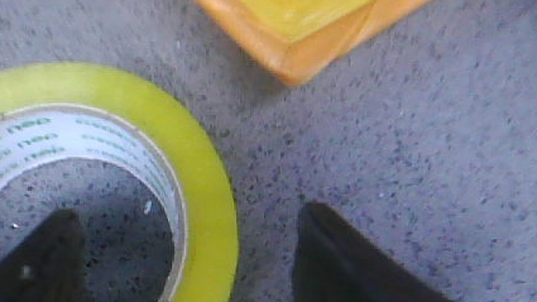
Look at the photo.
distance from camera to the yellow tape roll? No need to be exact. Say it as you would aloud.
=> Twenty centimetres.
The gripper needs to line up with the yellow tape roll; what side-to-side move does that take? No need to be exact. Say it as you would aloud.
=> Five centimetres to the left.
